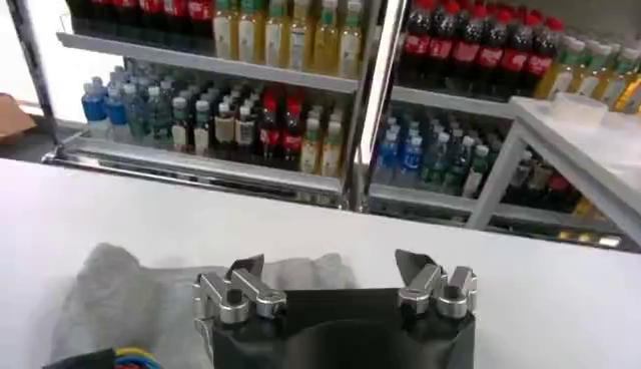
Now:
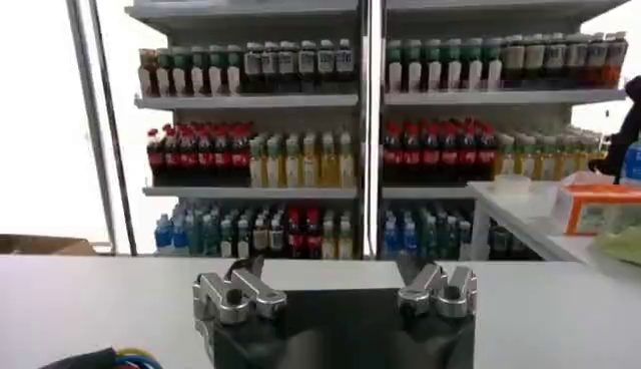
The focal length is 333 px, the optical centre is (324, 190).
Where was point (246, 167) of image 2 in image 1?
[209, 25]
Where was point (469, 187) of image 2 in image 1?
[512, 103]
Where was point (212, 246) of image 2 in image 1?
[162, 129]
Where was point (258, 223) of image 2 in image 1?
[223, 107]
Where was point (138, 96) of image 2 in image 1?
out of view
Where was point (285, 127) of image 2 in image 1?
out of view
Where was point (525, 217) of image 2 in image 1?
[606, 162]
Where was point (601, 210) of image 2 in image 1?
out of view
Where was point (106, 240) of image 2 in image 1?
[39, 100]
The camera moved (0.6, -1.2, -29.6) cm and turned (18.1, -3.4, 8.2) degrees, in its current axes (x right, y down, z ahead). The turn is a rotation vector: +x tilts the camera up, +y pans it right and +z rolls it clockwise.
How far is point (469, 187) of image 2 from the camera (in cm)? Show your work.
In image 1: (512, 103)
Lens distortion: small
Corrected for the turn = (512, 103) rotated by (-18.1, 3.4, -8.2) degrees = (523, 182)
Disparity in x = 523 - 469 = 54 px
Pixels from centre = 523 - 324 = 199 px
Depth = (focal length × move right - pixels from centre × move ahead) / disparity = (333 × 0.6 - 199 × (-29.6)) / 54 = (199.8 - (-5890.4)) / 54 = 6090.2 / 54 = 112.8 cm
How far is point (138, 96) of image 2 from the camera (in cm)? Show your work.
In image 1: out of view, so can't triangulate
Depth ≈ 136.1 cm
